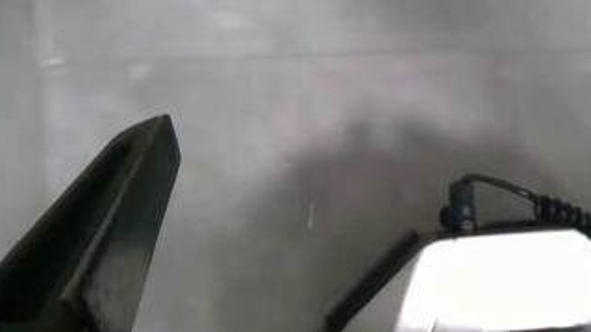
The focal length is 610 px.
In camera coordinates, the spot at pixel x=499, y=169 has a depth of 0.783 meters.
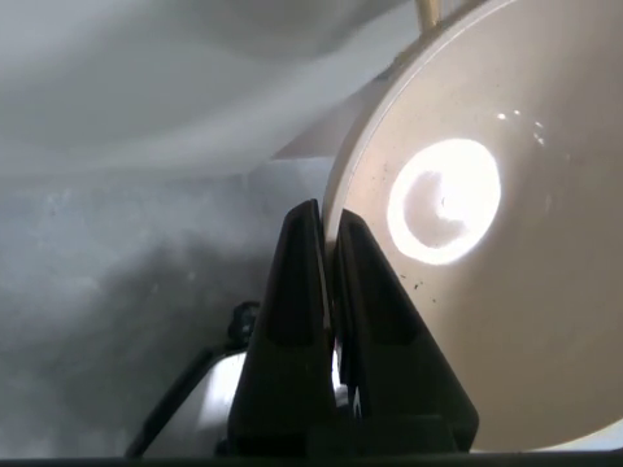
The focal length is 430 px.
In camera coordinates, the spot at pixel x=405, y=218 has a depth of 0.190 meters.
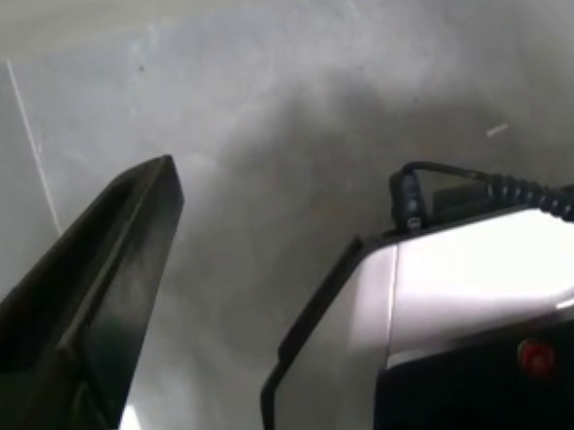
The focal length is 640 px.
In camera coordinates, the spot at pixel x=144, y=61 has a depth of 0.708 meters.
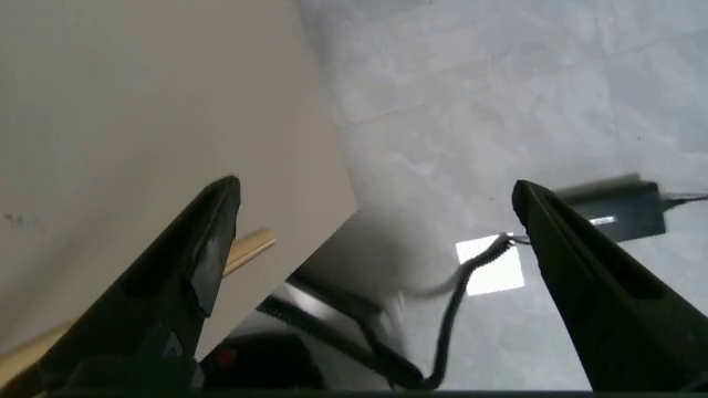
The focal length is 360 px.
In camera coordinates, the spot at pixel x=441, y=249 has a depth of 0.762 meters.
